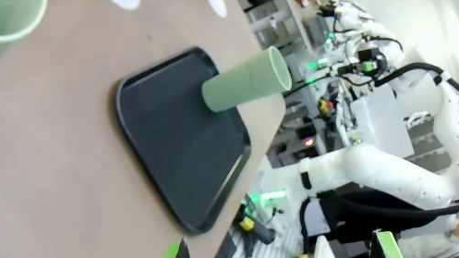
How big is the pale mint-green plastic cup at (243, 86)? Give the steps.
True size ≈ 17.3 cm
Edge pixels: (207, 104), (286, 65)
Apparent size = √((286 - 207)² + (104 - 65)²) = 88 px
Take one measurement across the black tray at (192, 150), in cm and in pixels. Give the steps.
True size ≈ 26.4 cm
Edge pixels: (153, 67), (223, 206)
Apparent size = √((223 - 153)² + (206 - 67)²) = 156 px
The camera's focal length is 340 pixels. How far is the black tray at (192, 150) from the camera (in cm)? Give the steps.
Depth = focal length × true size / apparent size = 340 × 26.4 / 156 = 57.5 cm
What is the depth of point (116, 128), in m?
0.421
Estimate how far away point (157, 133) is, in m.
0.494
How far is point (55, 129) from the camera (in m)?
0.330
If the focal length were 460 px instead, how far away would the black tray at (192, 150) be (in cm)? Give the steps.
Depth = focal length × true size / apparent size = 460 × 26.4 / 156 = 77.8 cm
